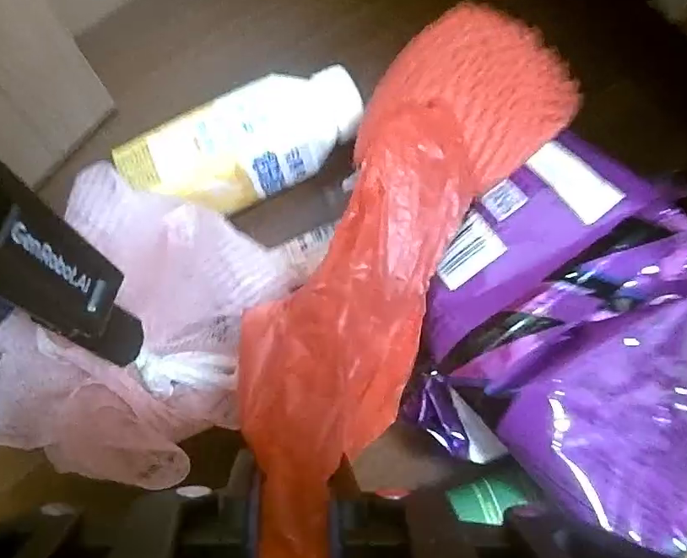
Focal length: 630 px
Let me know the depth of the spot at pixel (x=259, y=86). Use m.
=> 0.315 m.
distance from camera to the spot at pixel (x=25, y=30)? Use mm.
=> 289 mm.
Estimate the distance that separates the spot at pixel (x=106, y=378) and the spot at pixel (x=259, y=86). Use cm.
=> 18.1 cm.
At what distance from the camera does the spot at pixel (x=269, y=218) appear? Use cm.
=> 33.5 cm.
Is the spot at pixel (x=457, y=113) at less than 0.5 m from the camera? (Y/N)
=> Y.
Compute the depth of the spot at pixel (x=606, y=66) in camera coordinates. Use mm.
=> 344 mm.
